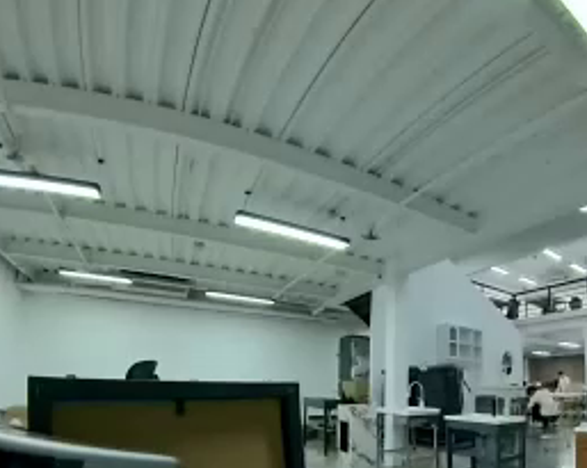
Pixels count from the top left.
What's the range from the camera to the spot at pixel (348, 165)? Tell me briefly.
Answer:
Somewhere near 10.1 feet.
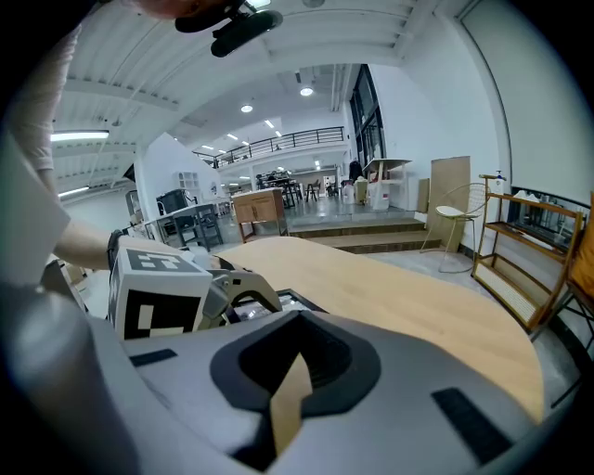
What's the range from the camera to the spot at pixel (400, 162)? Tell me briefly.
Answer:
Somewhere near 5.5 feet.
